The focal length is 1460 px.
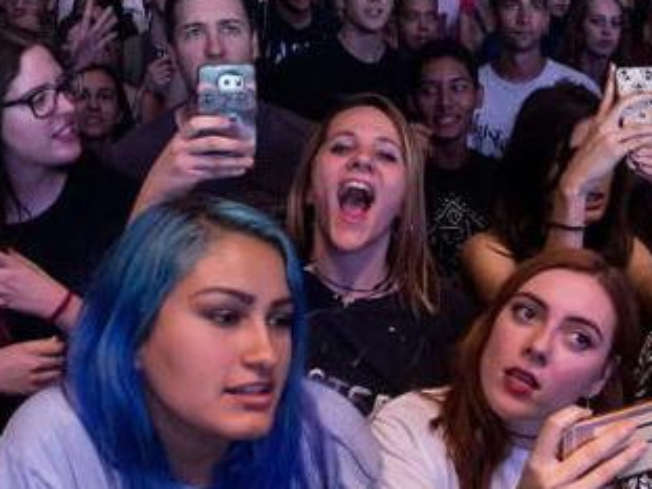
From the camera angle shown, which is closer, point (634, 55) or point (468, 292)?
point (468, 292)

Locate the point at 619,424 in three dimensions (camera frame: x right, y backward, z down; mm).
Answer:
(326, -1704, 200)

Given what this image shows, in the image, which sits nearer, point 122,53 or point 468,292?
point 468,292

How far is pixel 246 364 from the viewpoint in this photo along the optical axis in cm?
178

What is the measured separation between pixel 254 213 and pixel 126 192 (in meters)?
1.10

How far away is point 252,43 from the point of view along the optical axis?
3635mm

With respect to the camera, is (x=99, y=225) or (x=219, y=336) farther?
(x=99, y=225)

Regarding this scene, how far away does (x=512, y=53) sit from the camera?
454 cm

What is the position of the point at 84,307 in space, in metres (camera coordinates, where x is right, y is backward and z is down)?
(-0.31, -1.89, 0.08)

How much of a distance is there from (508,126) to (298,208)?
178 cm

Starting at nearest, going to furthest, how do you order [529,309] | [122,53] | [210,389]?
[210,389] < [529,309] < [122,53]

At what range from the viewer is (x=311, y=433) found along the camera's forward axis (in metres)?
1.91

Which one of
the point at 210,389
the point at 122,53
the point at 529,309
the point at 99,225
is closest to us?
the point at 210,389

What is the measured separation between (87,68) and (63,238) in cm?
127

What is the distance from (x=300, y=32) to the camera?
17.2 feet

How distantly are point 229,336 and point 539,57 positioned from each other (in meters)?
2.96

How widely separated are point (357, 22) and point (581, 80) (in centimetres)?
72

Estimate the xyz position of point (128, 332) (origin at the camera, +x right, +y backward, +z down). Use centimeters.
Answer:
(-24, -182, 11)

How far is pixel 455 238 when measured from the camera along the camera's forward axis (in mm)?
3559

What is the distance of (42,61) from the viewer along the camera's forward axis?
2738 mm

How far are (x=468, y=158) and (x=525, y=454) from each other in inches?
72.1

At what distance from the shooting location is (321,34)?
5.25 m

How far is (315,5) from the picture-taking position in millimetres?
5738
